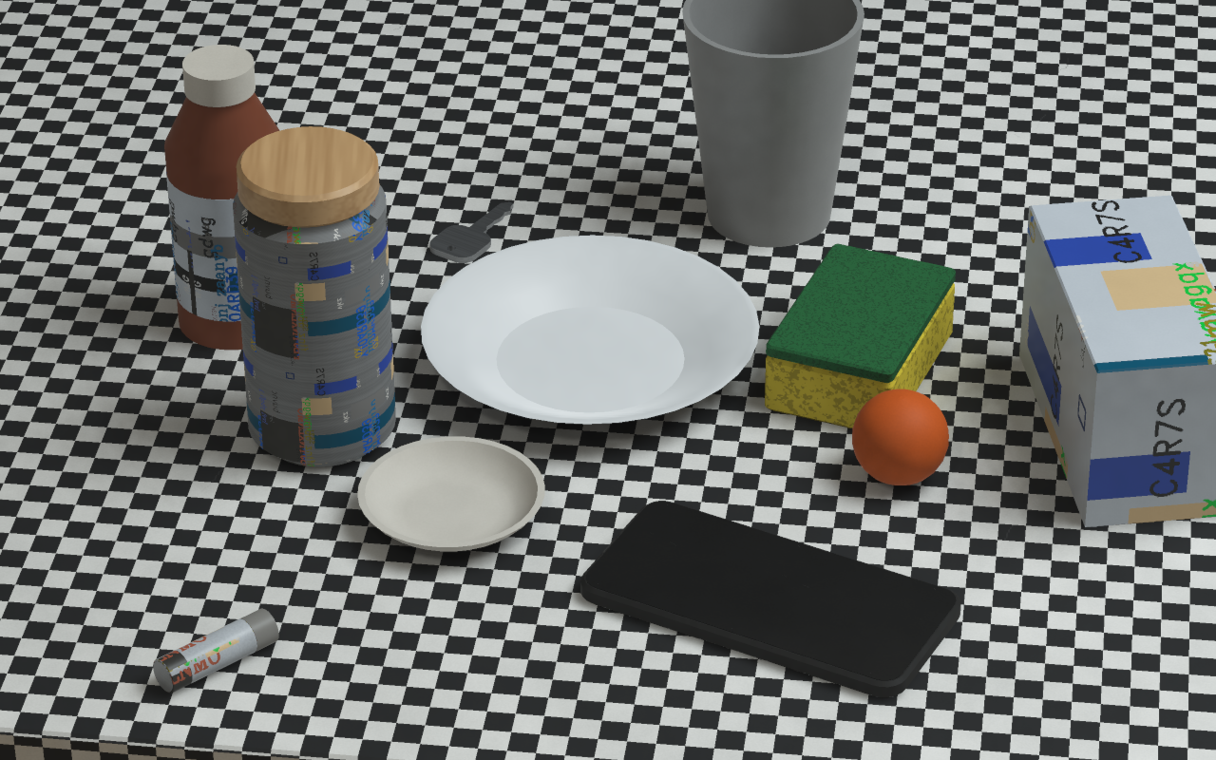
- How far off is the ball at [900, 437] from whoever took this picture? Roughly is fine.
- 1.6 m
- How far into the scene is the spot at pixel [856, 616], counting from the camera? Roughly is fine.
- 1.5 m
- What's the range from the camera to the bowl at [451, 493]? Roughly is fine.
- 1.6 m
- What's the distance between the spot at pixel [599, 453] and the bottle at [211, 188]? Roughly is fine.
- 0.2 m
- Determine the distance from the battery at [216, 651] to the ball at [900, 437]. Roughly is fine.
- 0.3 m
